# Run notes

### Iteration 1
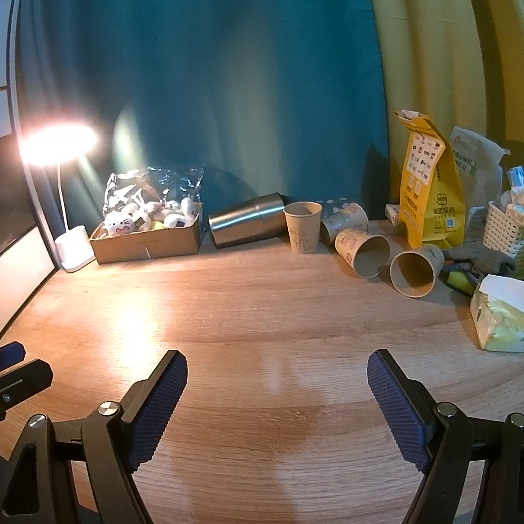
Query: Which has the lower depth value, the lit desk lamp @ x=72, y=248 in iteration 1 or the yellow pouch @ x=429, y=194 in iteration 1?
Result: the yellow pouch

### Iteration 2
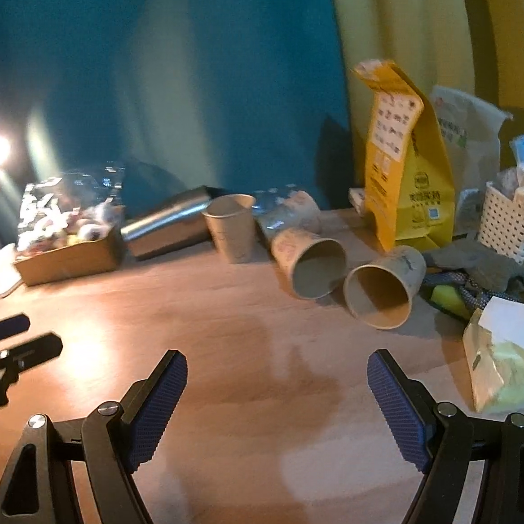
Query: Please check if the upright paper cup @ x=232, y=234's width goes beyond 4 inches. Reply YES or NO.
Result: NO

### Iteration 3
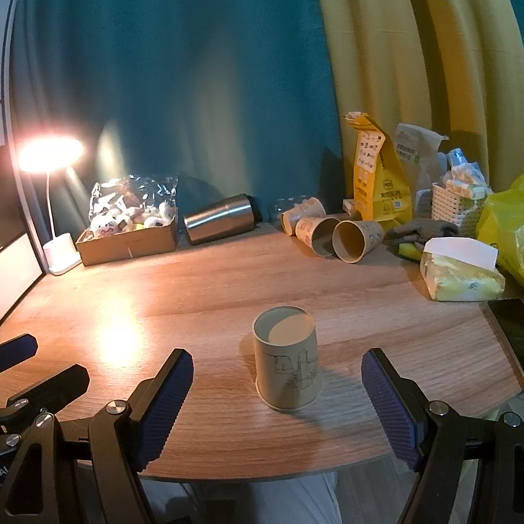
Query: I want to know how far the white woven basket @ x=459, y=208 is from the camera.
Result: 16.6 inches
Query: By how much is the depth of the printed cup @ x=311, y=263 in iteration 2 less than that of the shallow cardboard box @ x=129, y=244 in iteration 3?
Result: 9.1 inches
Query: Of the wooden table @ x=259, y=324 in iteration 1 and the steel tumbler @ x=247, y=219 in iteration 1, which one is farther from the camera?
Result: the steel tumbler
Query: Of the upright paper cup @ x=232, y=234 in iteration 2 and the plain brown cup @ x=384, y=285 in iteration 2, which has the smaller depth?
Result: the plain brown cup
